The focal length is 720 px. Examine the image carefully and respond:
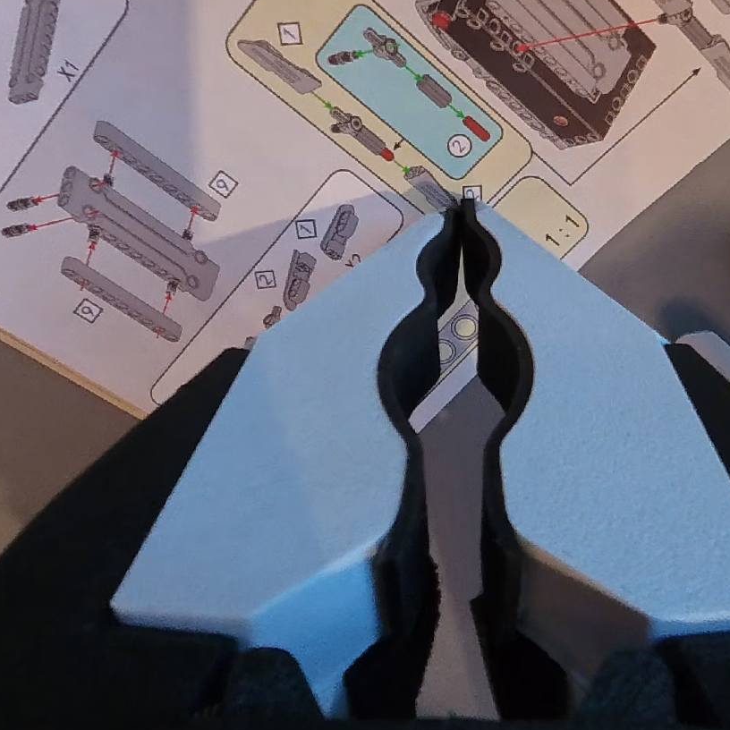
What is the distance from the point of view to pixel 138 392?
0.176 meters

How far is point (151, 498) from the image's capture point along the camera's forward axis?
0.268ft

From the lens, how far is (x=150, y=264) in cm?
15.8

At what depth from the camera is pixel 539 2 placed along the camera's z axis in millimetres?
126

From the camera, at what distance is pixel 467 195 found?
146mm
